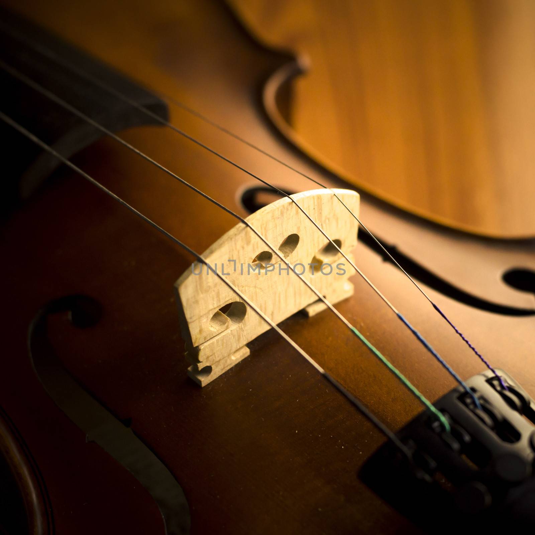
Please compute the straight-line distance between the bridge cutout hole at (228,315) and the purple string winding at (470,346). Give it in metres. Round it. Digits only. 0.05
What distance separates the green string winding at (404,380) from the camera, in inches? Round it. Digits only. 6
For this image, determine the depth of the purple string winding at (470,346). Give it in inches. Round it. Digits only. 6
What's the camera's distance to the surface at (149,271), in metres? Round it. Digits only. 0.20
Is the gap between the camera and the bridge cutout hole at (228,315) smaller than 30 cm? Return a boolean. True
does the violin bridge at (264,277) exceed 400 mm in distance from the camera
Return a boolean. False
